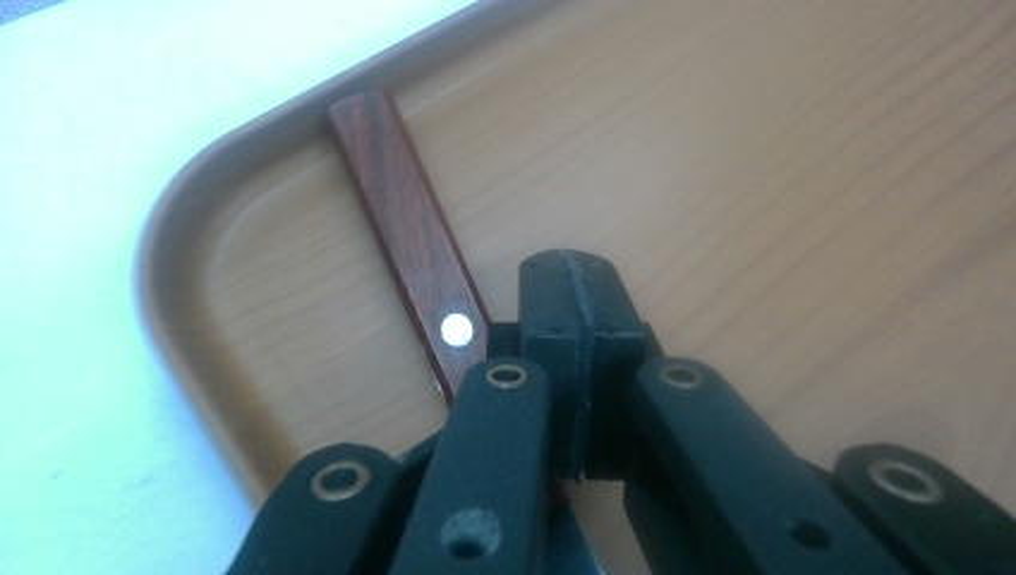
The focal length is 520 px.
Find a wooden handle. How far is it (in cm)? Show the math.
Position in the image: (410, 240)
Endpoints: (386, 256), (450, 229)
Span in pixels = √((450 - 386)² + (256 - 229)²) = 69 px
True span ≈ 1.4 cm
Distance = focal length × true span / span in pixels = 520 × 1.4 / 69 = 10.6 cm
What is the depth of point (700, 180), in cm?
13.2
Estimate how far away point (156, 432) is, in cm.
10.1
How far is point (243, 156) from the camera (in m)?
0.12
